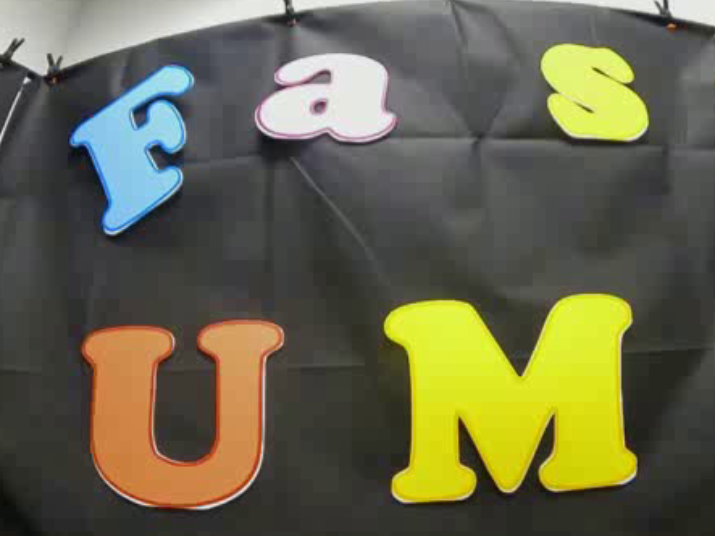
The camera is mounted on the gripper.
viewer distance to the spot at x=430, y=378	59.1 cm
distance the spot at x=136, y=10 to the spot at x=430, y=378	101.8 cm
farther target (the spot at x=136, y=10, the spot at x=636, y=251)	The spot at x=136, y=10
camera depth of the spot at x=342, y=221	67.4 cm
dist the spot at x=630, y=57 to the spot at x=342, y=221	64.5 cm
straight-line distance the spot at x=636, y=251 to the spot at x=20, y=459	93.9 cm
